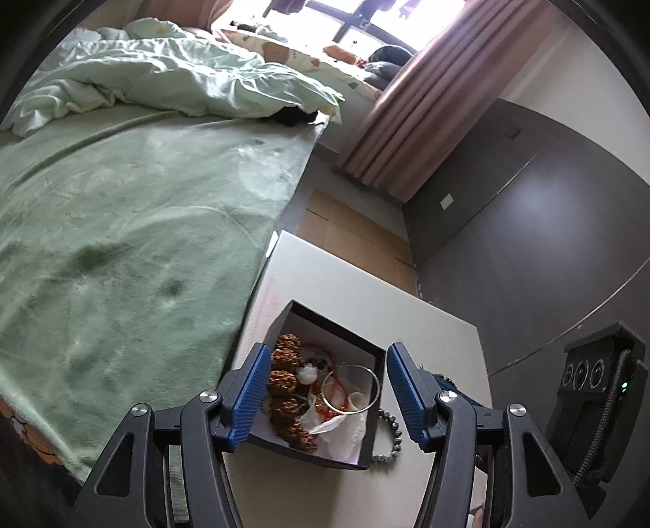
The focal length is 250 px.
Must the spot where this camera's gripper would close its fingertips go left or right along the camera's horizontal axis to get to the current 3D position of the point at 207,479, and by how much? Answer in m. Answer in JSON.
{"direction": "left", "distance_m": 0.028}

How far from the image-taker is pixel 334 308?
29.9cm

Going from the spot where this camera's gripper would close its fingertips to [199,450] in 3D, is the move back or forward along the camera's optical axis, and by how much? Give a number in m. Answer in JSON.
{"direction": "back", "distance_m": 0.080}

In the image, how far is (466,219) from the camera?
1.076m

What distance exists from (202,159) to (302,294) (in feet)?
0.914

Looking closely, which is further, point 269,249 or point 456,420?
point 269,249

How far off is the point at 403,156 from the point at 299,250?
1.419 m

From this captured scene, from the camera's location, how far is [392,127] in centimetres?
125.0

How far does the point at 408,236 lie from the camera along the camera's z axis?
151.3 centimetres

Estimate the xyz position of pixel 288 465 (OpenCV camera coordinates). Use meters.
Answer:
(-0.032, 0.155, 0.169)

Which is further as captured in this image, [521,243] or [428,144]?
[428,144]

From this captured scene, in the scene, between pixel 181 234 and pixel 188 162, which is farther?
pixel 188 162

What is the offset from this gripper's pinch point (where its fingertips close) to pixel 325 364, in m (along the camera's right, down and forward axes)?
(-0.001, 0.041, 0.093)

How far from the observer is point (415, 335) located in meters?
0.347

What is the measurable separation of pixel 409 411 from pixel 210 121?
1.920 ft

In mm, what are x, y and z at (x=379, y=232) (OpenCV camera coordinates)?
(301, -283, 1381)

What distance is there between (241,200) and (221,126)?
25.4 centimetres

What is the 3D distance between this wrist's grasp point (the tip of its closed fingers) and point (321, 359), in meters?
0.103

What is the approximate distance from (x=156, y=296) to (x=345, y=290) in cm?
22.6

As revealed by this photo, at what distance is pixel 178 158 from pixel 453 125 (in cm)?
154.7

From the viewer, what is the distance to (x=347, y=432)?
0.180m

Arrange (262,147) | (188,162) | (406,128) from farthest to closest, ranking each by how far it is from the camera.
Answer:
(406,128) → (262,147) → (188,162)

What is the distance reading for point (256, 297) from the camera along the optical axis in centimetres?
25.3

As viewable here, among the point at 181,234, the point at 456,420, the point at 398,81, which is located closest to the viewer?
the point at 456,420

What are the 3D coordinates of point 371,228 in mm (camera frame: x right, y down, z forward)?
(247, -300, 1357)

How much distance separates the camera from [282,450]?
0.145 metres

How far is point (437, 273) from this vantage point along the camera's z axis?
114.4cm
